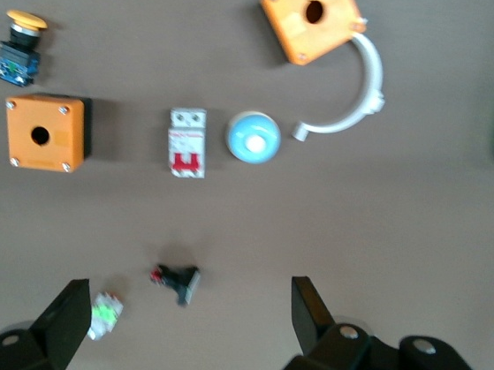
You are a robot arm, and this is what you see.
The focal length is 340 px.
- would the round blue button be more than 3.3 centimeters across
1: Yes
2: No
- 1
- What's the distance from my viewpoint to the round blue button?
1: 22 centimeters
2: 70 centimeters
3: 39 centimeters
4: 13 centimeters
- 3
